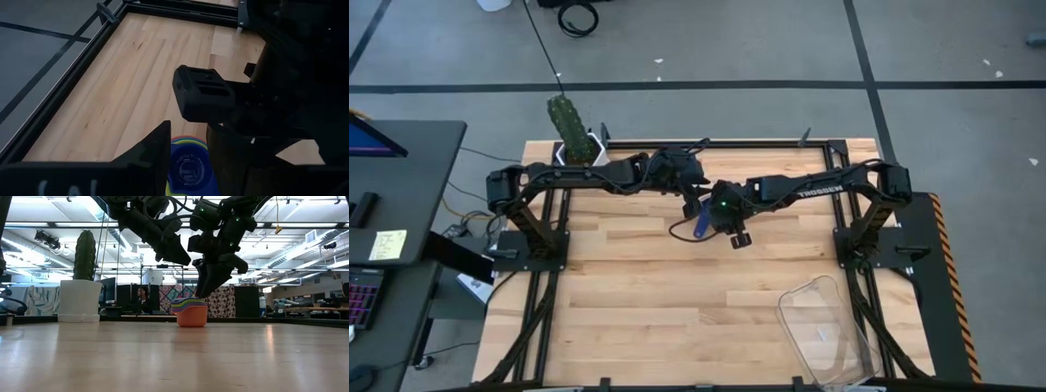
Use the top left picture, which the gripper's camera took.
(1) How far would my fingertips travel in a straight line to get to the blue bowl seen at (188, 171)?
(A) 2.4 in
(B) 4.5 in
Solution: (B)
